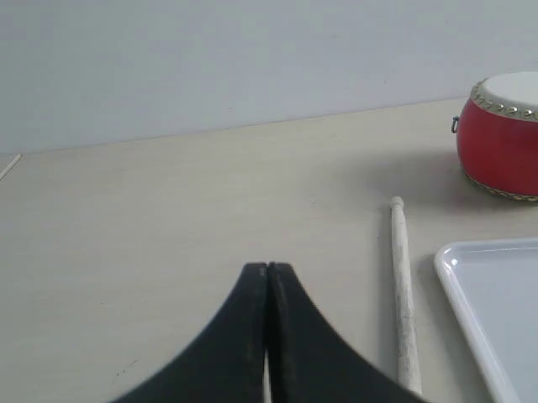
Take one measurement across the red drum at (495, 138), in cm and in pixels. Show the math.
True size ≈ 12.1 cm
Endpoints: (495, 76), (495, 192)
Apparent size = 192 - 76 = 116 px
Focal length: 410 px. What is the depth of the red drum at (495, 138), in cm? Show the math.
Depth = focal length · true size / apparent size = 410 · 12.1 / 116 = 42.8 cm
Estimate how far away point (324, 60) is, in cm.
62.6
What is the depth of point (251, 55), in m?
0.613
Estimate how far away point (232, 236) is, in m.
0.436
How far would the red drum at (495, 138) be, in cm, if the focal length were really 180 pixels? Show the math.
Depth = focal length · true size / apparent size = 180 · 12.1 / 116 = 18.8 cm
